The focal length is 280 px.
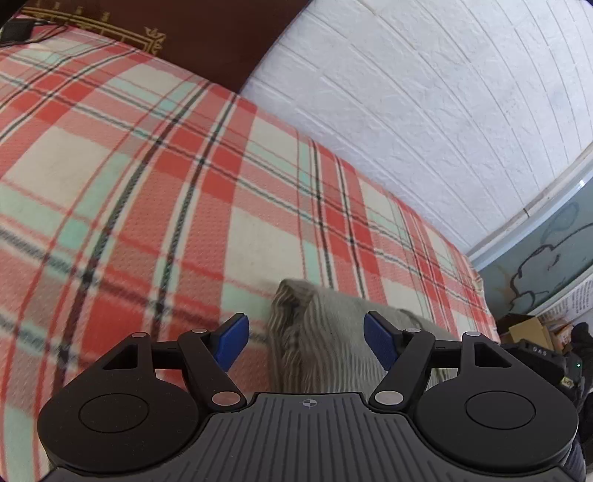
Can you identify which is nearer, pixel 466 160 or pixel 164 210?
pixel 164 210

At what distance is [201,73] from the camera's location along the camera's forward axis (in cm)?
37.0

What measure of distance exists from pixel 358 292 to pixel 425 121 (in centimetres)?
39.7

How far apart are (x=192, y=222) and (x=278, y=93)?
0.34m

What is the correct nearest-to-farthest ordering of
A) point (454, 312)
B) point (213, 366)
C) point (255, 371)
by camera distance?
point (213, 366)
point (255, 371)
point (454, 312)

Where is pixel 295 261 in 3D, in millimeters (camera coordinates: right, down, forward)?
(-11, 9, 262)

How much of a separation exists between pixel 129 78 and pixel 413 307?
0.49 m

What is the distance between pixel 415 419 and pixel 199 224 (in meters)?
0.20

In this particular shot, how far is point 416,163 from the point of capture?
0.55 meters

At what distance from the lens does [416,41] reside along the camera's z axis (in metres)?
0.36

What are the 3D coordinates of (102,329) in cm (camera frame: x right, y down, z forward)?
(-11.4, 4.3, 12.0)

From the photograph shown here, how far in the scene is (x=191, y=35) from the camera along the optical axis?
12.41 inches

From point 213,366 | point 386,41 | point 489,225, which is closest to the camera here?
point 213,366

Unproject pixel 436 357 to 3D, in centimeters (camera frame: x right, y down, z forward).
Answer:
(4.8, 4.0, 9.1)

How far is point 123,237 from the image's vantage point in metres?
0.16

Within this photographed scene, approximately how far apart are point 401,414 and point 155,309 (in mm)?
150

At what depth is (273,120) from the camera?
16.11 inches

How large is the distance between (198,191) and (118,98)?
164mm

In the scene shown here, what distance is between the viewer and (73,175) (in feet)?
0.49

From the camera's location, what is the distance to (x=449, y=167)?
1.840 ft

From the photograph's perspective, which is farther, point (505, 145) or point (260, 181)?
point (505, 145)

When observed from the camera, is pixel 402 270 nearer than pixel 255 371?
No

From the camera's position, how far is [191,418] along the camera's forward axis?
0.166 feet
